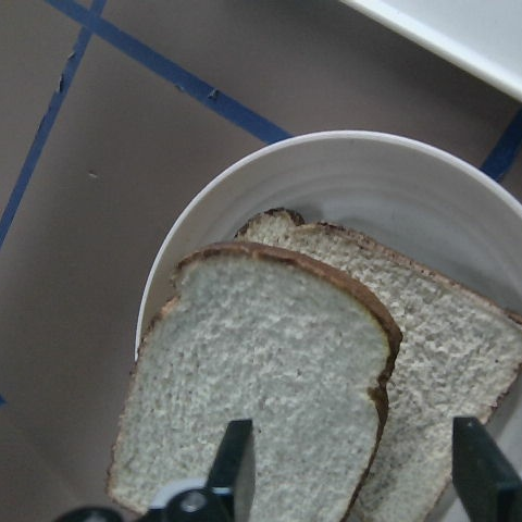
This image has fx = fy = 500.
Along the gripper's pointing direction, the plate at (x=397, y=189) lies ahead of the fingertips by 5.1 centimeters.
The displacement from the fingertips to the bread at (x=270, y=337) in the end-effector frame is 2.9 centimeters to the left, 2.8 centimeters up and 2.9 centimeters forward.
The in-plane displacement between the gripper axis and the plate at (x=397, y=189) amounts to 2.1 centimeters to the right and 8.3 centimeters up.
